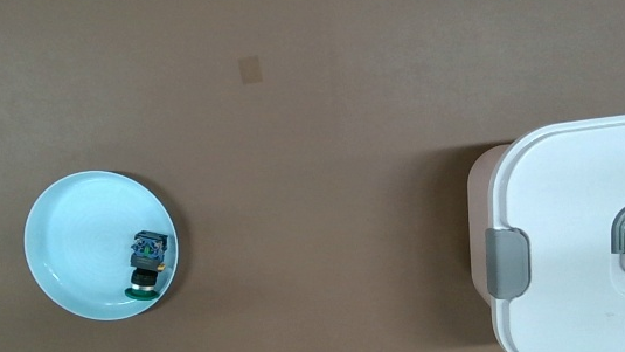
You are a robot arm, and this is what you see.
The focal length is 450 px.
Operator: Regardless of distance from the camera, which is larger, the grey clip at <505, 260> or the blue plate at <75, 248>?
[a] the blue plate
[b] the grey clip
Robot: [a] the blue plate
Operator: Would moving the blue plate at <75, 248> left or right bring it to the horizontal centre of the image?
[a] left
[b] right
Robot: [b] right
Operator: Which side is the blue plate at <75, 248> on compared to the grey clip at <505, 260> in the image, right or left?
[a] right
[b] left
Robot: [b] left
